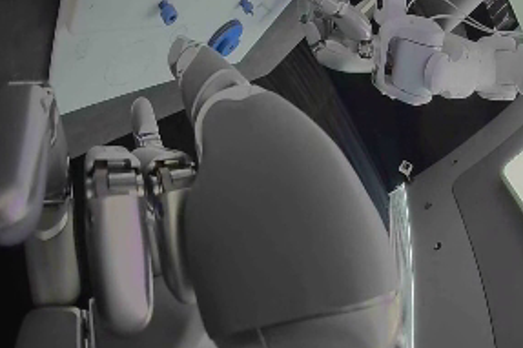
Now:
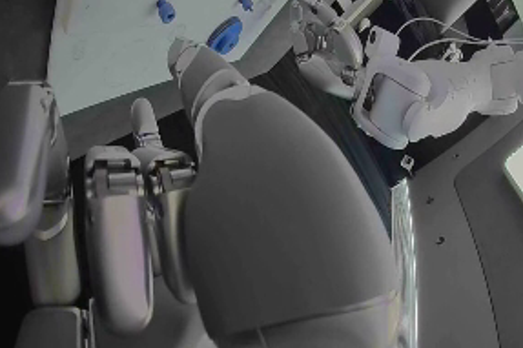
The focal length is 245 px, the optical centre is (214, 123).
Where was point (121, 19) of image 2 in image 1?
[124, 19]
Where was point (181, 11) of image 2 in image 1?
[183, 13]
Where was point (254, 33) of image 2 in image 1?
[254, 36]
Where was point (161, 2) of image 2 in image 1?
[163, 4]
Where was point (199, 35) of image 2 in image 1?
[200, 36]
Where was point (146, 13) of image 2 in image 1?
[148, 14]
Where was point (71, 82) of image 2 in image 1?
[73, 81]
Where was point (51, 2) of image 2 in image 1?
[56, 1]
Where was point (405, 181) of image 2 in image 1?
[403, 186]
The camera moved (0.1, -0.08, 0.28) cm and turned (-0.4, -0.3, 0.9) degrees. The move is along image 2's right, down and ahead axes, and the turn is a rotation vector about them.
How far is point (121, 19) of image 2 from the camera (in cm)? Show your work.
In image 1: (124, 19)
Lens distortion: too large to triangulate
Estimated depth ≈ 17.1 cm
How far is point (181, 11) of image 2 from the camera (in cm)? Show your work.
In image 1: (183, 13)
Lens distortion: too large to triangulate
Estimated depth ≈ 21.9 cm
